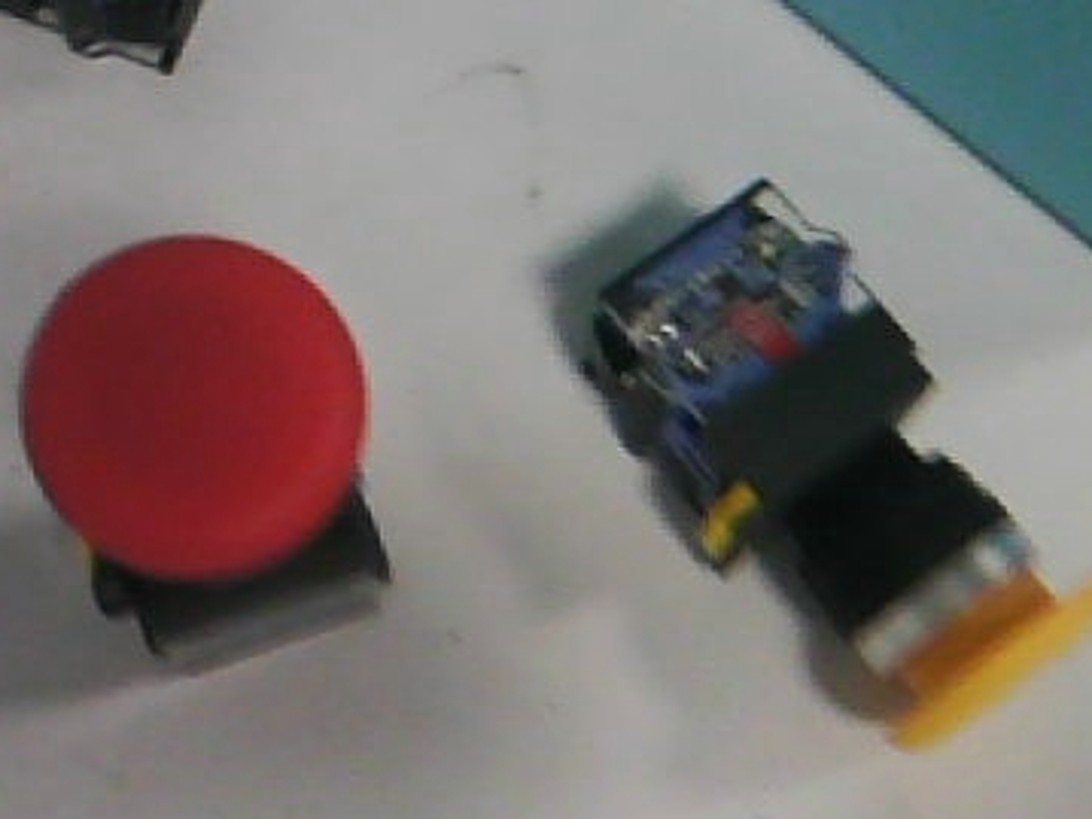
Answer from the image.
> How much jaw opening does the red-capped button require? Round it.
4 cm or so.
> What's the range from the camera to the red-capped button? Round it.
Roughly 17 cm.
